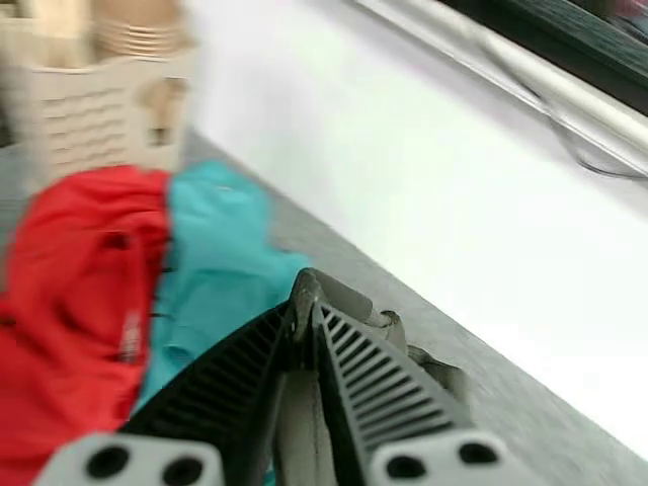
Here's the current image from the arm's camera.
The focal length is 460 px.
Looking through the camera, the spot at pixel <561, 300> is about 43.0 centimeters away.
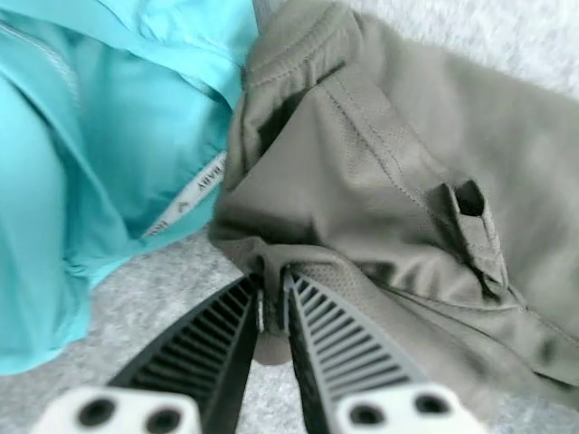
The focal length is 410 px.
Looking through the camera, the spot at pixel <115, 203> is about 17.5 centimeters away.
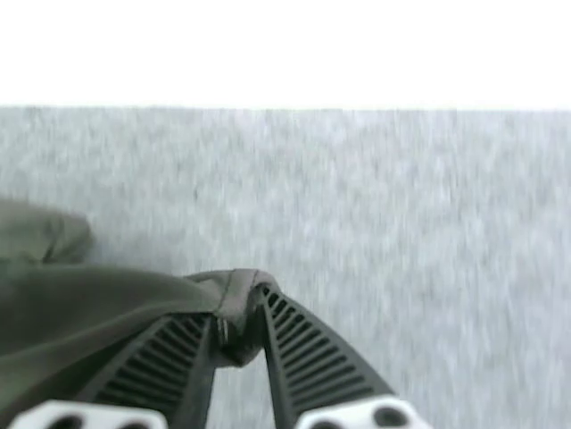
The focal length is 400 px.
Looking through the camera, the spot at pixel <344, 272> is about 25.9 centimeters away.
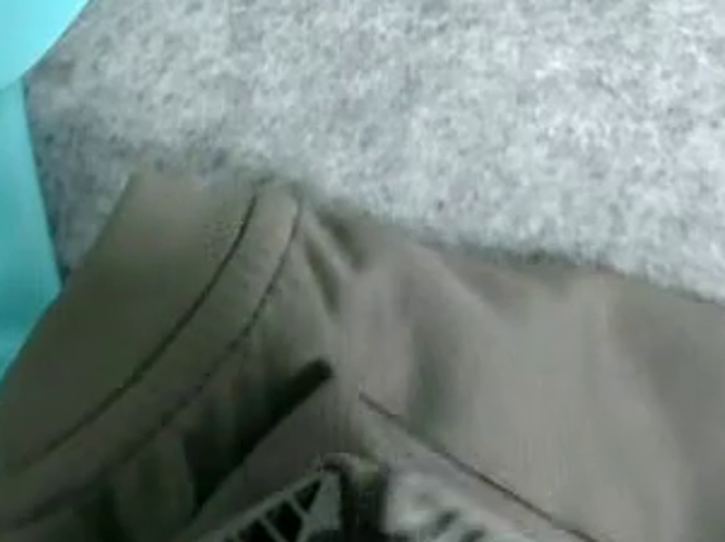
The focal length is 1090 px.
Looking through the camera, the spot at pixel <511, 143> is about 19.7 centimeters away.
